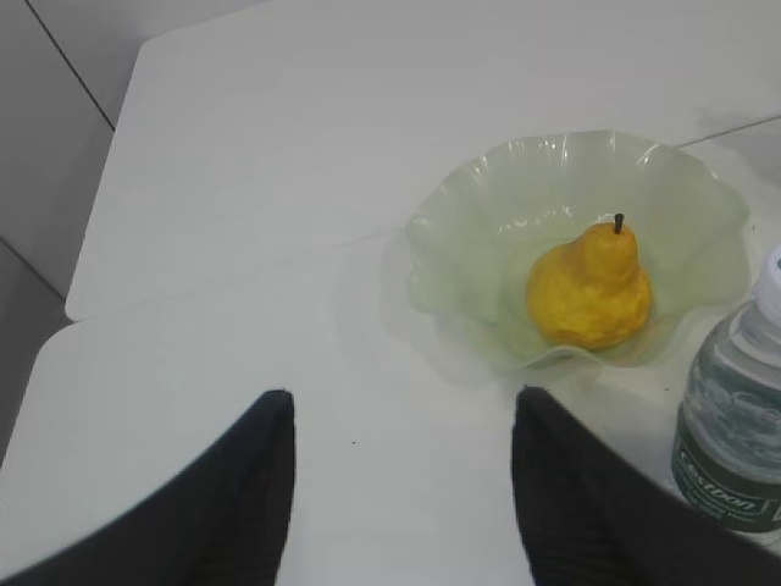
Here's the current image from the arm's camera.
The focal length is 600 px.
What's the minimum gripper opening that fits around the pear?
7.1 centimeters
Which has more distance from the camera: the pear or the plate?
the plate
